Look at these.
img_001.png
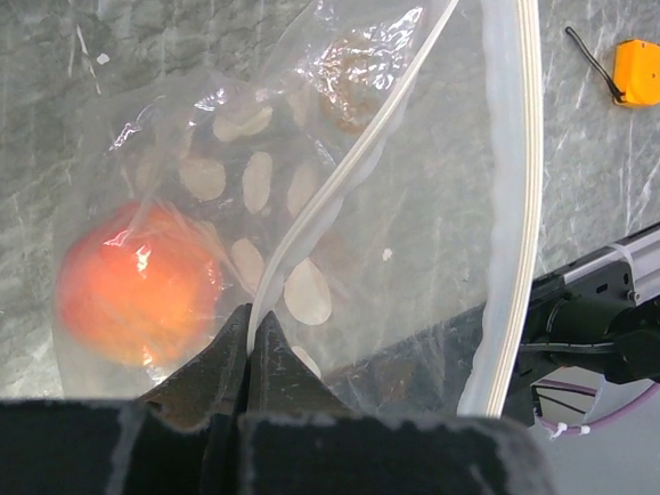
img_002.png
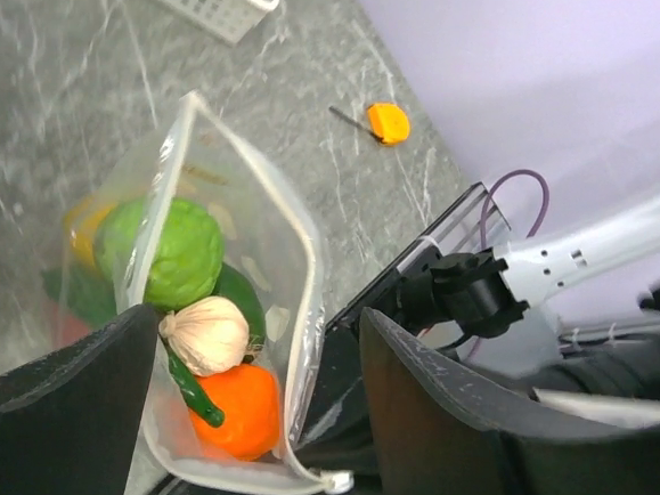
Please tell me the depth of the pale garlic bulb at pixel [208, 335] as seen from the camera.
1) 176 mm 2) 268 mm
2)
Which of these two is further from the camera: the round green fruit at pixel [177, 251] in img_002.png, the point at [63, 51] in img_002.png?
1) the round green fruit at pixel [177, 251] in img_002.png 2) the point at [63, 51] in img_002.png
2)
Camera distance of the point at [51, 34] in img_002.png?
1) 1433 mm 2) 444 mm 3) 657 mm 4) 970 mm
2)
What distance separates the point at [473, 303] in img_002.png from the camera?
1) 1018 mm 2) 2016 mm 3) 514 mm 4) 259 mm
3)
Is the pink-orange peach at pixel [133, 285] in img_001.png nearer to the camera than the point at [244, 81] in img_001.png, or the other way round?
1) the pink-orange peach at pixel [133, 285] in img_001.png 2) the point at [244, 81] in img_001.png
1)
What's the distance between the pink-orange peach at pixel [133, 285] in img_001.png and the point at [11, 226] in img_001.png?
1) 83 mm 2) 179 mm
1)
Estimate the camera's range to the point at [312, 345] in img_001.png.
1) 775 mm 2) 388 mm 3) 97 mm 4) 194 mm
2)
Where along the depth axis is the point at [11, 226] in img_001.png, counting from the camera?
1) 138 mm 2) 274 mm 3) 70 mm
2)
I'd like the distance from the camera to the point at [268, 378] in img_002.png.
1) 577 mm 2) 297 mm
2)
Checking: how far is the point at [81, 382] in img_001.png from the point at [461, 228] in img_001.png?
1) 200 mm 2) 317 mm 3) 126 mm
2)
